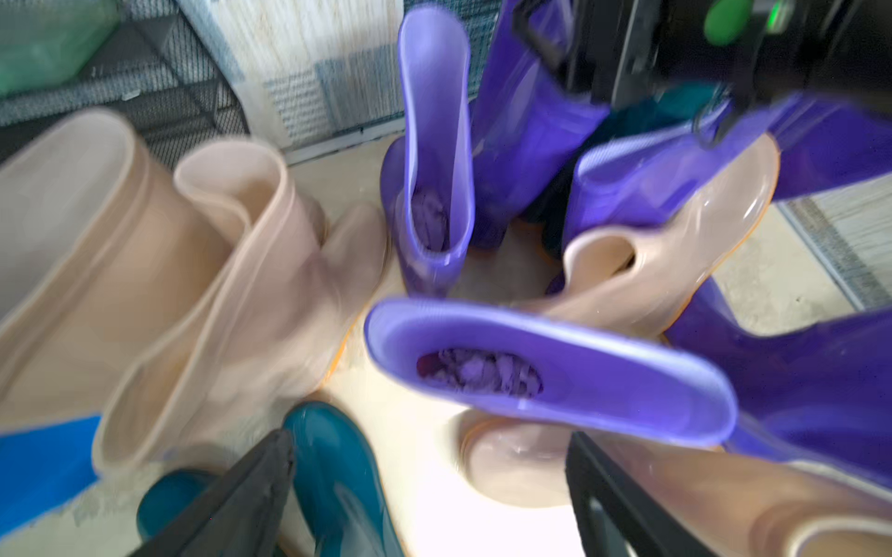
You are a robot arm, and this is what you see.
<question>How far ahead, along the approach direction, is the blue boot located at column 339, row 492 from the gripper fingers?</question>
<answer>Around 4.7 inches.</answer>
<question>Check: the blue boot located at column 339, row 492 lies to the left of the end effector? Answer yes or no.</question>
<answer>Yes.</answer>
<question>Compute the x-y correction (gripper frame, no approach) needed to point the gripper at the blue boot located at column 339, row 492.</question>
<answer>3.6 inches left, 9.2 inches down.</answer>
